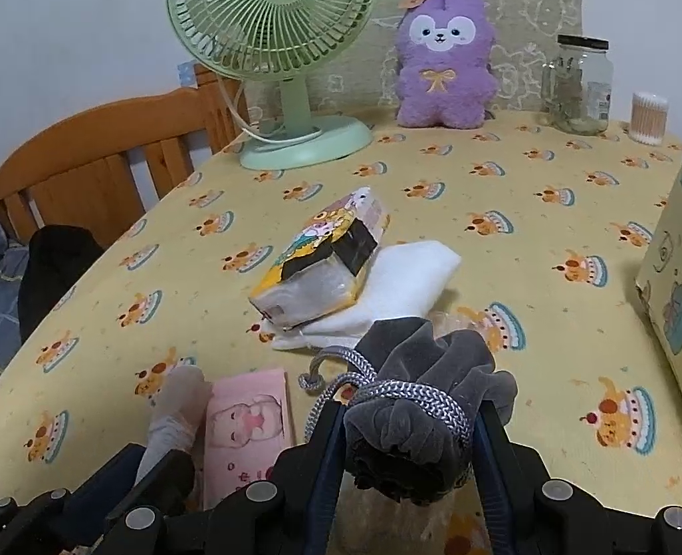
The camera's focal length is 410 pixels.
(1) What's the z-distance of the grey velvet pouch seen at (419,384) from the camera? Answer in centimeters.
Solution: About 10.4cm
(2) what's the real distance the folded white cloth seen at (403,279) to the grey velvet pouch seen at (419,384)
Answer in centimeters.
Solution: About 8.1cm
(3) Please tell me the depth of the yellow tissue pack seen at (321,265) as seen from the camera. Answer in centimeters.
Solution: About 16.9cm
(4) Looking at this photo, what's the depth of the folded white cloth seen at (403,279)? Answer in centimeters.
Solution: About 17.9cm
(5) Let me know the depth of the purple plush toy seen at (445,58). Answer in centimeters.
Solution: About 46.7cm
(6) What is the true 3D distance from the spot at (502,150) to the yellow tissue pack seen at (321,265)? Answer in centimeters.
Solution: About 34.1cm
(7) Looking at this photo, what's the depth of the spot at (679,392)? Answer in centimeters.
Solution: About 13.8cm
